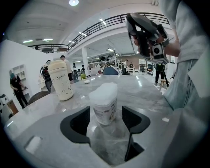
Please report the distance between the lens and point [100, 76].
Somewhere near 25.5 inches.
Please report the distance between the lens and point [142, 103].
Somewhere near 5.6 inches.
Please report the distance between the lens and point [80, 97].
Somewhere near 8.9 inches.
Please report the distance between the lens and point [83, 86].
Somewhere near 14.5 inches.
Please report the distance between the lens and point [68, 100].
Somewhere near 7.8 inches.
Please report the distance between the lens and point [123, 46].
Somewhere near 147.3 inches.
